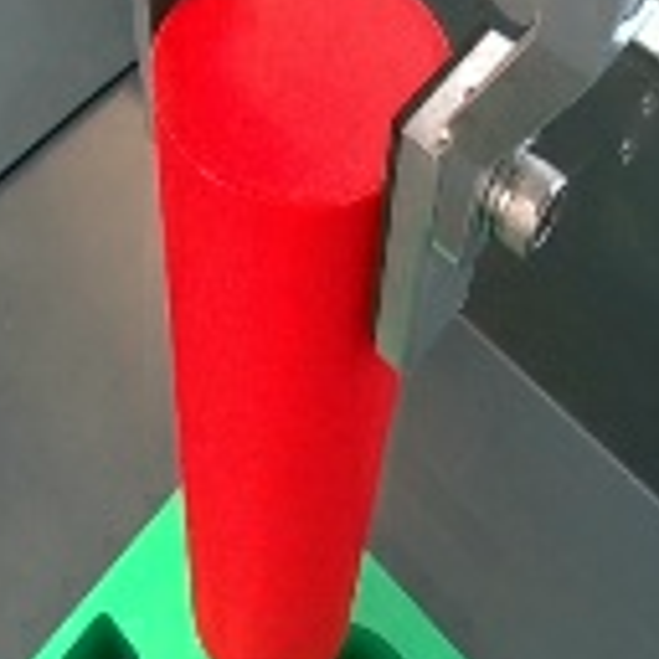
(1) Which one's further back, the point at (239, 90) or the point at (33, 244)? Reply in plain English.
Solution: Of the point at (239, 90) and the point at (33, 244), the camera is farther from the point at (33, 244).
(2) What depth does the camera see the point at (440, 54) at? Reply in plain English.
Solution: In this image, the depth of the point at (440, 54) is roughly 5.4 inches.
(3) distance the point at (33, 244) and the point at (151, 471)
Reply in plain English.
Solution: The distance of the point at (33, 244) from the point at (151, 471) is about 5.9 inches.
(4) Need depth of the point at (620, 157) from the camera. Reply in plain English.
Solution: The point at (620, 157) lies at roughly 15.2 inches from the camera.
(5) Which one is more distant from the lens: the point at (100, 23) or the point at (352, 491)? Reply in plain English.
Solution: Between the point at (100, 23) and the point at (352, 491), the more distant from the lens is the point at (100, 23).
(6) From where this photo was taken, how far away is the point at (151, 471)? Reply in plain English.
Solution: The z-distance from the camera to the point at (151, 471) is 17.1 inches.
